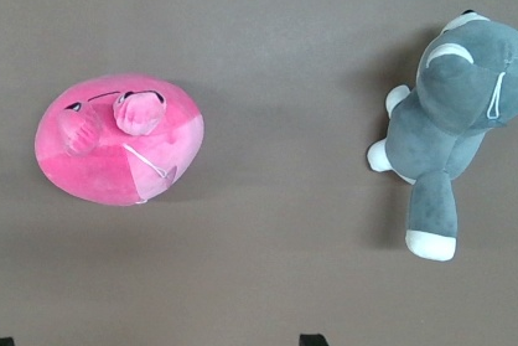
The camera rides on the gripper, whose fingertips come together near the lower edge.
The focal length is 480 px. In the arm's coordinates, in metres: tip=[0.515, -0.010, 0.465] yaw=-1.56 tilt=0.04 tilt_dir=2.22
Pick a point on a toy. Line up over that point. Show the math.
Toy: at (119, 137)
Spot straight below the gripper: (189, 165)
Error right in the image ≈ -0.065 m
Error up in the image ≈ 0.048 m
Image right, in the arm's axes = (cos(yaw), sin(yaw)) = (cos(-1.56), sin(-1.56)) = (0.011, -1.000)
Image up, in the arm's axes = (-sin(yaw), cos(yaw)) = (1.000, 0.011)
Move = error right × image right + error up × image up = -0.065 × (0.011, -1.000) + 0.048 × (1.000, 0.011) = (0.047, 0.066) m
Goal = tip + move = (0.515, -0.010) + (0.047, 0.066) = (0.562, 0.056) m
Length of the move = √(0.047² + 0.066²) = 0.081 m
Already lined up (within 0.02 m)? 0.081 ≥ 0.02, so no
